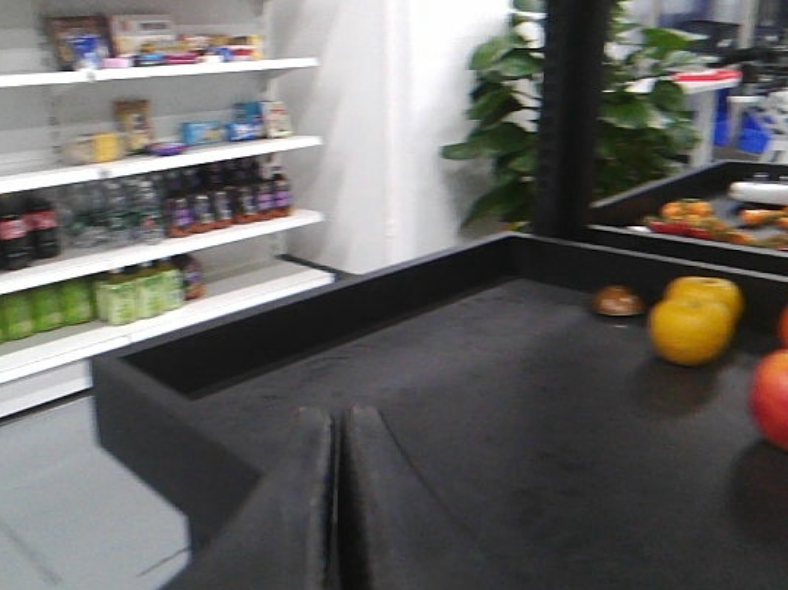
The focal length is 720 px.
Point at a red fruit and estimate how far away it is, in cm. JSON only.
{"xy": [778, 377], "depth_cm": 65.1}
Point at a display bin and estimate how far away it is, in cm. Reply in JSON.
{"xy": [557, 489], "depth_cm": 61.9}
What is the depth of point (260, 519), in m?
0.082
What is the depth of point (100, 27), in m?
2.441
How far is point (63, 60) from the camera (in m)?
2.360
